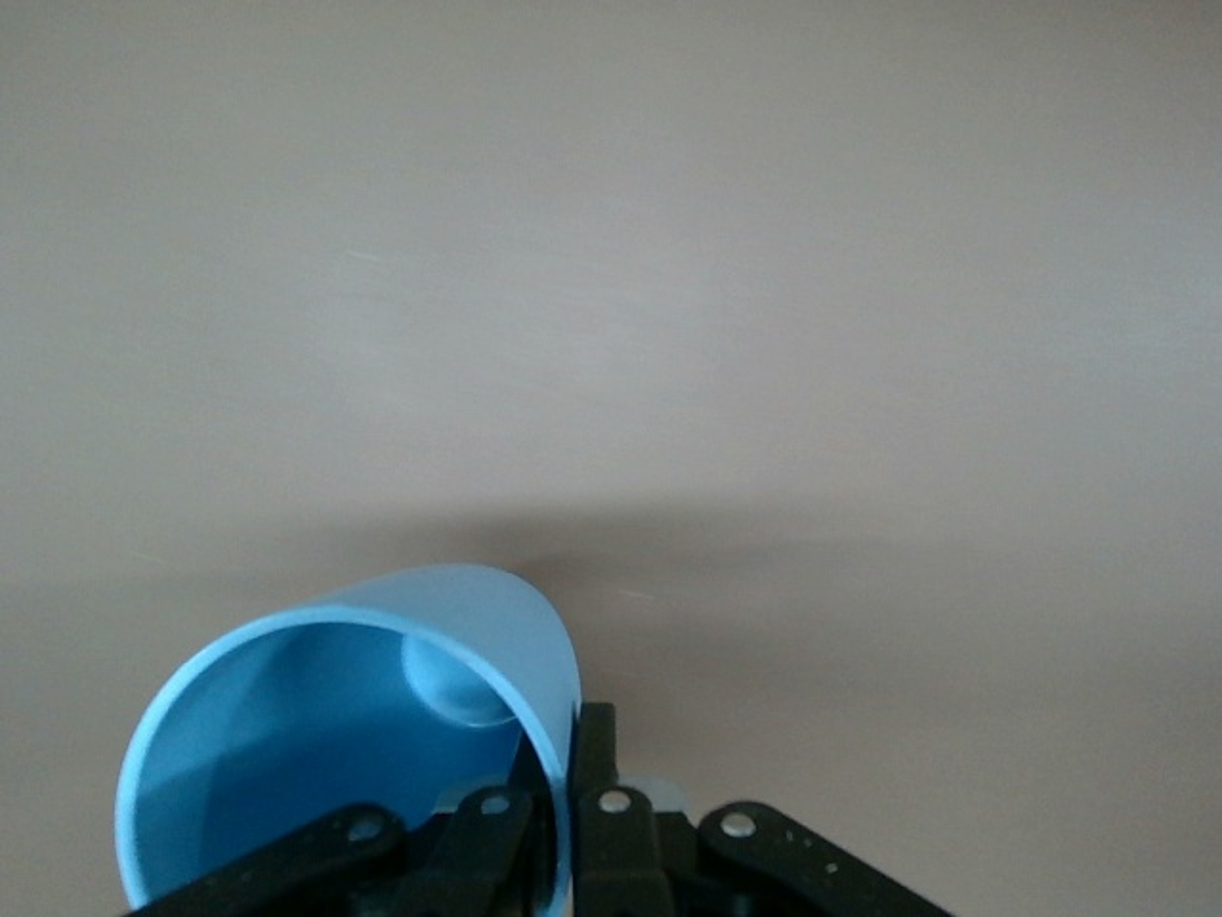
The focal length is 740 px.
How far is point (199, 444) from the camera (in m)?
0.28
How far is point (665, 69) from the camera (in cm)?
28.4
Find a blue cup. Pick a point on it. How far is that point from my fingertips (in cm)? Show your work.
Where the fingertips would meet: pixel (570, 746), depth ≈ 16.4 cm
Blue cup: pixel (392, 692), depth ≈ 20.5 cm
Forward = object depth - fingertip depth = 20.5 - 16.4 = 4.1 cm
Right of the fingertips ≈ -5.2 cm
Down from the fingertips ≈ 0.1 cm
Distance = √(forward² + right² + down²) = √(4.1² + (-5.2)² + 0.1²) = 6.6 cm
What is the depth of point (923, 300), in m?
0.30
